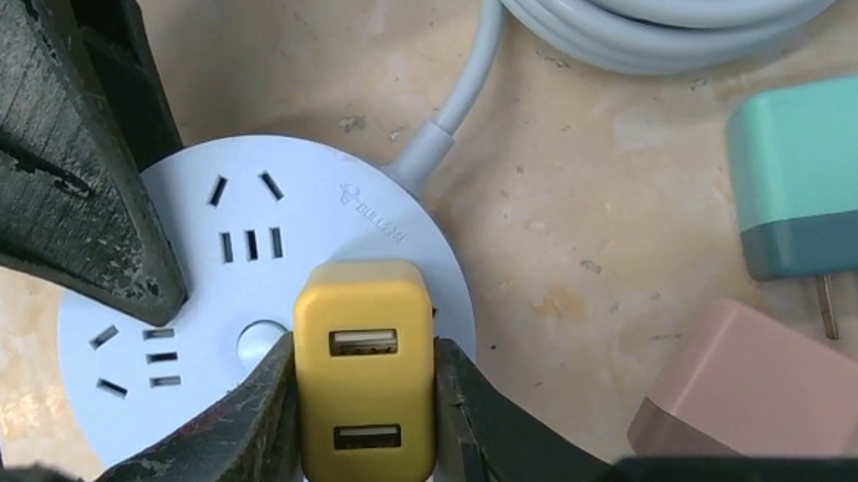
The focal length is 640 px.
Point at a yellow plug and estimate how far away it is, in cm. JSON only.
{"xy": [363, 375], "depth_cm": 12.2}
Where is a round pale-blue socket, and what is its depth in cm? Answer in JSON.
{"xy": [213, 235], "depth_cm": 15.8}
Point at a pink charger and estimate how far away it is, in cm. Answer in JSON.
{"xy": [751, 388], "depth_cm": 14.7}
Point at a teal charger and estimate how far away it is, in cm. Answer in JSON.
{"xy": [846, 168], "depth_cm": 14.4}
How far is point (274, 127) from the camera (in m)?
0.210
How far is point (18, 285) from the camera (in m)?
0.235
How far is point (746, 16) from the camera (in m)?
0.150
